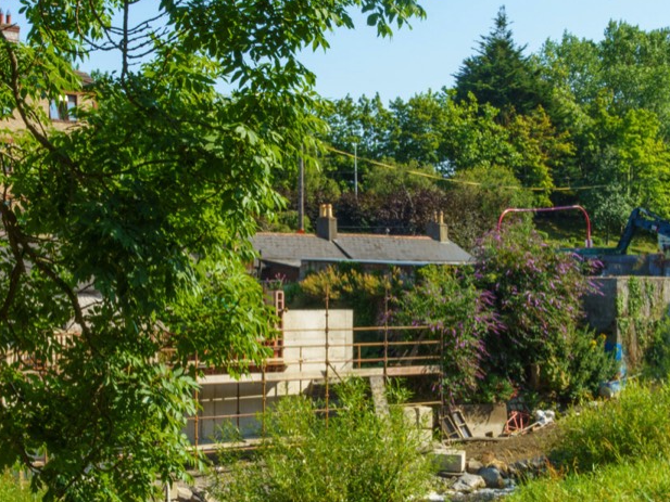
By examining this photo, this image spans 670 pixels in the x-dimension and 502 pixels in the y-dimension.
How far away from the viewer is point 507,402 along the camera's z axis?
21140 millimetres

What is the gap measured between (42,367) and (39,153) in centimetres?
129

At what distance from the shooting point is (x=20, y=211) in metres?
6.79

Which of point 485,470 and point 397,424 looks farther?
point 485,470

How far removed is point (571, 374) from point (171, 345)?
49.9 feet

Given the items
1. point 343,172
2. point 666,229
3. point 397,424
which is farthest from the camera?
point 343,172

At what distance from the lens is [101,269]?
5.62m

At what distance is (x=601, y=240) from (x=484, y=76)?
9670mm

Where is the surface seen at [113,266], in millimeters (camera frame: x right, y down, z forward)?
(-1139, 79, 5659)

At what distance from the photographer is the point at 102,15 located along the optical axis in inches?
280

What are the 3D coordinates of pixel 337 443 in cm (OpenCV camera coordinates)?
(2, 151, 853)

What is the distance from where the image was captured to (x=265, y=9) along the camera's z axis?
6.43 meters

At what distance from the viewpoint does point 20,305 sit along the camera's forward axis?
6.48 m

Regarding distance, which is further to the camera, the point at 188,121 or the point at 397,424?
the point at 397,424

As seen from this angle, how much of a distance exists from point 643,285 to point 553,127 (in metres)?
31.0

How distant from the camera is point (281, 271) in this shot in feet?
94.2

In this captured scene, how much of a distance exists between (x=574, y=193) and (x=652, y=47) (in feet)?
48.9

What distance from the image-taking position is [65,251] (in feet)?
19.5

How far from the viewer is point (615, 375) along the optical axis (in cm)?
2128

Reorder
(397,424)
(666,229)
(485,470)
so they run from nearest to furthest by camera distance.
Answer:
(397,424) < (485,470) < (666,229)

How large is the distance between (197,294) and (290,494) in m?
2.71

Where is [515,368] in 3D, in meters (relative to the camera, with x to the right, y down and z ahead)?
(3.45, 2.25, 21.09)

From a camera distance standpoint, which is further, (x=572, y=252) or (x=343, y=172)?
(x=343, y=172)
